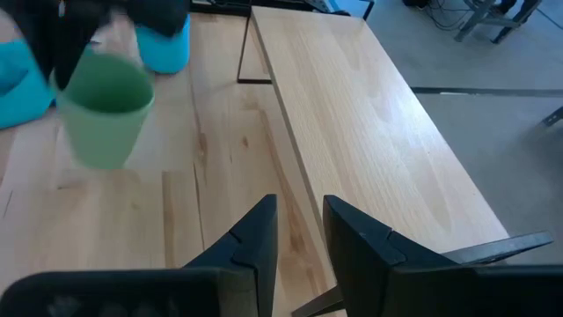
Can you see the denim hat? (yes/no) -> No
What's the z-distance of point (514, 108) from the camera (m)? Answer in a sentence. -> From the viewpoint of this photo, point (514, 108) is 2.46 metres away.
Give a pixel on the bare board, and its distance along the optical axis in m. -> (369, 114), 0.34 metres
